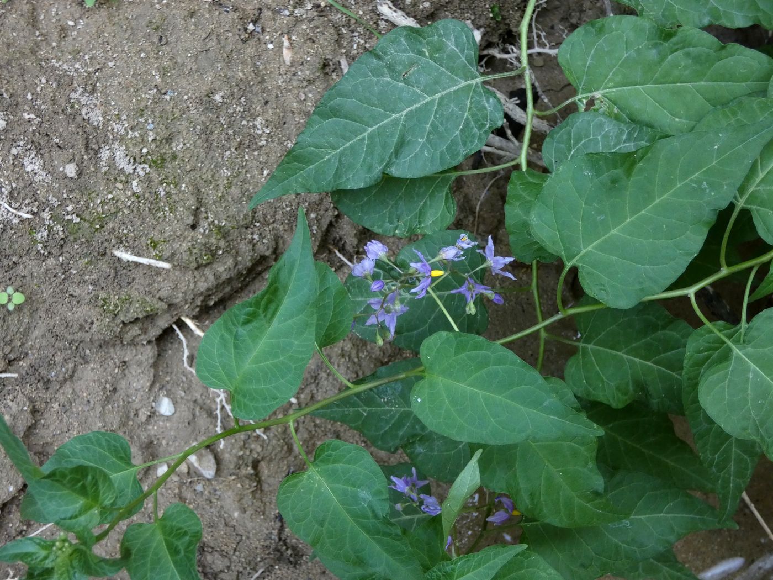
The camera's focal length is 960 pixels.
Need depth of the purple flower near (426, 274) from the camera. I need it in inches. Round it. Format: JSON
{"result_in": 12}
camera to point (509, 392) distance pls
I need it in inches. Round it. Format: JSON
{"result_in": 10}
The flower cluster near (421, 280) or the white root near (141, 260), which one's closer? Format: JSON
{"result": "flower cluster"}
